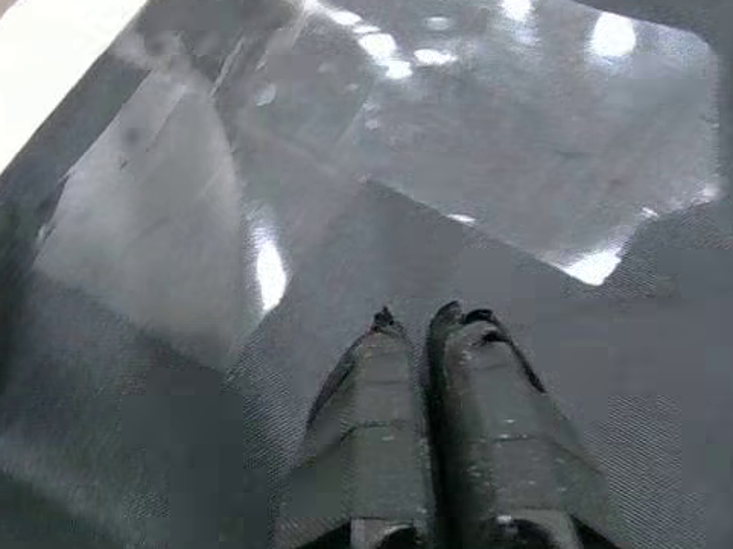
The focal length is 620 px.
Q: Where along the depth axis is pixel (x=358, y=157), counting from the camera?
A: 5.2 in.
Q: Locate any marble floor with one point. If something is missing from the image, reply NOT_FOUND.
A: NOT_FOUND
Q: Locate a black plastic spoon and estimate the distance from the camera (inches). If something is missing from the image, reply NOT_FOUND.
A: NOT_FOUND
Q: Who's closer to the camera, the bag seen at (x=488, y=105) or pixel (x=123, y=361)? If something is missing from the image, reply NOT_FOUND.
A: Pixel (x=123, y=361).
